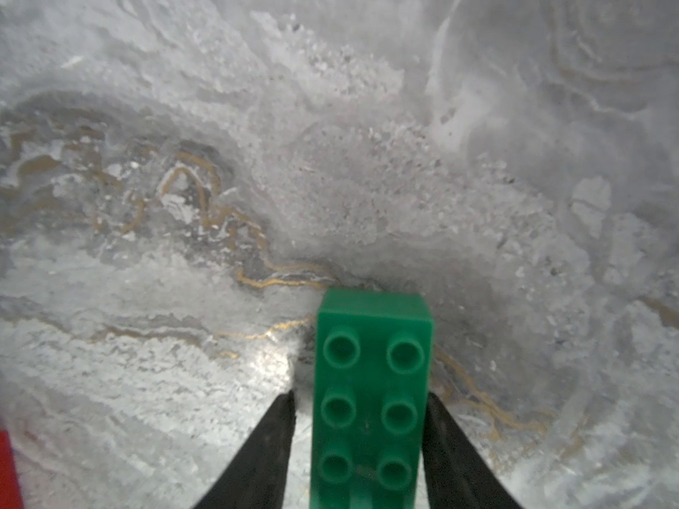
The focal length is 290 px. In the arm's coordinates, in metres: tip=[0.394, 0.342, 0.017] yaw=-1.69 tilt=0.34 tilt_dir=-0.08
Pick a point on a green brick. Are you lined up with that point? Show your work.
Green brick: at (375, 329)
Going straight down, the gripper lands at: (360, 411)
Error right in the image ≈ 0.004 m
Error up in the image ≈ 0.034 m
Image right, in the arm's axes = (cos(yaw), sin(yaw)) = (cos(-1.69), sin(-1.69)) = (-0.119, -0.993)
Image up, in the arm's axes = (-sin(yaw), cos(yaw)) = (0.993, -0.119)
Move = error right * image right + error up * image up = 0.004 * (-0.119, -0.993) + 0.034 * (0.993, -0.119) = (0.033, -0.008) m
Target = tip + move = (0.394, 0.342) + (0.033, -0.008) = (0.427, 0.334) m
Distance to move = sqrt(0.033^2 + (-0.008)^2) = 0.034 m
Lined up (within 0.02 m)? 0.034 >= 0.02, so no
